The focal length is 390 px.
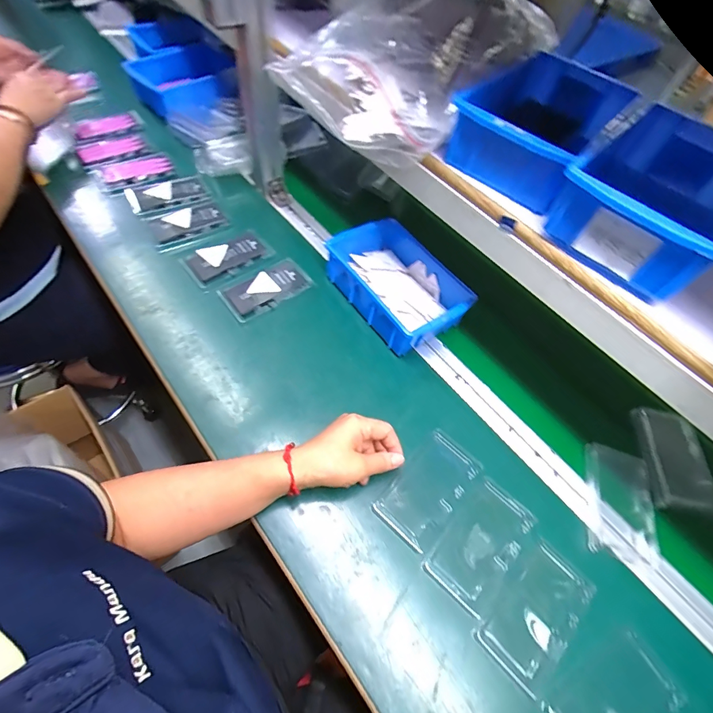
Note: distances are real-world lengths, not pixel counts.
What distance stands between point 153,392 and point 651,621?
3.843 feet

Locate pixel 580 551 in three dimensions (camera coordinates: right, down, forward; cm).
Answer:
(25.0, 21.8, 43.6)

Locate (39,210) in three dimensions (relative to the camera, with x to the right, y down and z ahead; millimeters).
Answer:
(-559, -258, 686)

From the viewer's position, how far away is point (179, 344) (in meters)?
0.528

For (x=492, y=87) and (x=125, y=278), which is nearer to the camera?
(x=492, y=87)

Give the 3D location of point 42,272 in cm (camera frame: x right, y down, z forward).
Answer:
(-56.1, -15.0, 69.7)

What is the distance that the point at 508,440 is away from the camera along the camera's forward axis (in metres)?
0.515

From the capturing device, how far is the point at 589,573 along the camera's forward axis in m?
0.426

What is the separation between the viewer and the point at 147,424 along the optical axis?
1211mm

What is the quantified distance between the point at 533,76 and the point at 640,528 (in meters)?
0.541

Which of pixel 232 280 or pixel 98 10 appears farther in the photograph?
pixel 98 10

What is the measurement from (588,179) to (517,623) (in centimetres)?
42.2

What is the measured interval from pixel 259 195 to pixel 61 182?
356 mm

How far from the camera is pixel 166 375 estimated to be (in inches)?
19.81

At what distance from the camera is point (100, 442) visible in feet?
3.188

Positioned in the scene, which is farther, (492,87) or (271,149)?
(271,149)

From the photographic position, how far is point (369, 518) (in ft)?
1.434

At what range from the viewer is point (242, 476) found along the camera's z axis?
1.316 ft

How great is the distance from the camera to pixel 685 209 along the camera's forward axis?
16.49 inches

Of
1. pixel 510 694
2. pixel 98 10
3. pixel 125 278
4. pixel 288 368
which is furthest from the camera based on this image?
pixel 98 10

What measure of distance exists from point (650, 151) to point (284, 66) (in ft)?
1.288

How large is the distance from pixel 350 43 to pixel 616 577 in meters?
0.626

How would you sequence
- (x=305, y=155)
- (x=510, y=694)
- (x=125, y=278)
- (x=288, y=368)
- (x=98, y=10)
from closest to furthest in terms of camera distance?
(x=510, y=694), (x=288, y=368), (x=125, y=278), (x=305, y=155), (x=98, y=10)
